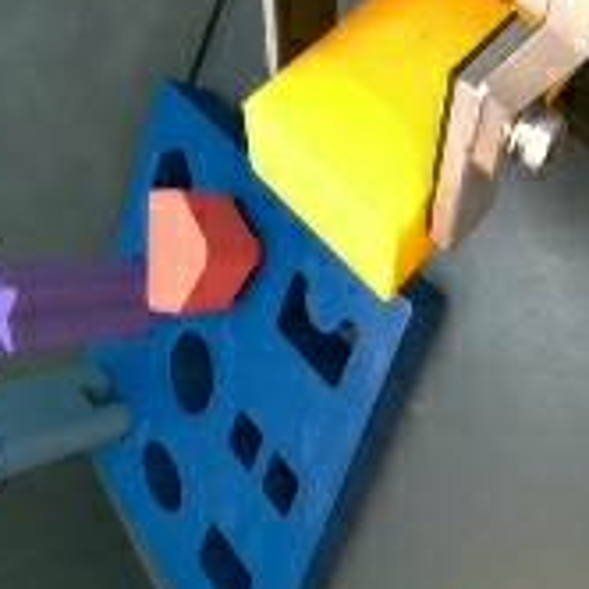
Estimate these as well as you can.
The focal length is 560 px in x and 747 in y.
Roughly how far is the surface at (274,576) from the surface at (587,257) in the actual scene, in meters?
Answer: 0.230 meters
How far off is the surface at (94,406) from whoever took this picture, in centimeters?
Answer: 42.4 centimeters
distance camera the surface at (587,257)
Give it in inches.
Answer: 10.9 inches
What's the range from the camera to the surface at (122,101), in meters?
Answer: 0.443 meters
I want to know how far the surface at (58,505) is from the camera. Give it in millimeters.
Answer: 518 millimeters
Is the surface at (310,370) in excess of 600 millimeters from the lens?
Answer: no
